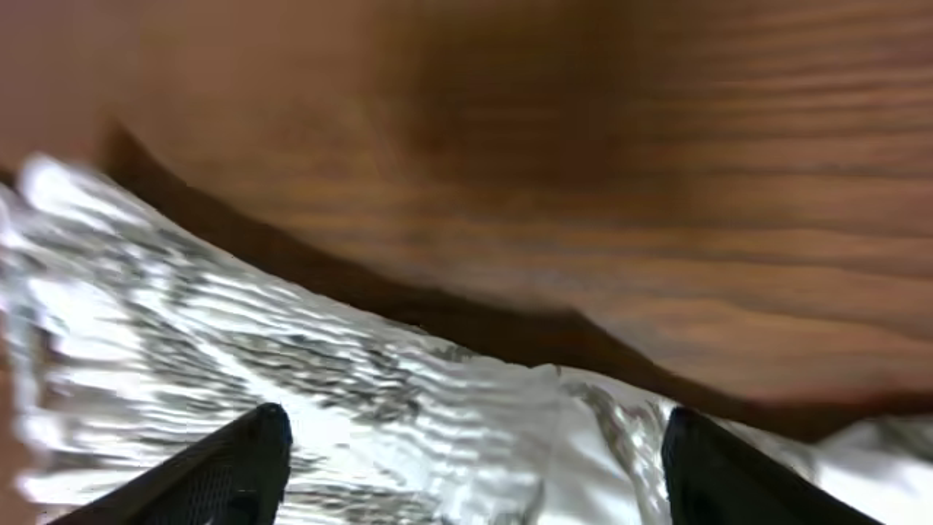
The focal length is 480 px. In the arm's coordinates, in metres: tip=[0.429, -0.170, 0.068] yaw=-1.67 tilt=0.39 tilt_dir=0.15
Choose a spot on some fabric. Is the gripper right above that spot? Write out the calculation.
Fabric: pixel (452, 409)
Where the gripper would land: (488, 338)
Error right in the picture ≈ -0.010 m
Error up in the picture ≈ -0.015 m
Picture right, in the arm's axes = (cos(yaw), sin(yaw)) = (cos(-1.67), sin(-1.67)) = (-0.099, -0.995)
Picture up, in the arm's axes = (-sin(yaw), cos(yaw)) = (0.995, -0.099)
Move = error right · picture right + error up · picture up = -0.010 · (-0.099, -0.995) + (-0.015) · (0.995, -0.099) = (-0.014, 0.011) m
Goal = tip + move = (0.429, -0.170) + (-0.014, 0.011) = (0.415, -0.159) m
Distance to move = √((-0.014)² + 0.011²) = 0.018 m
Lined up (within 0.02 m)? 0.018 < 0.02, so yes
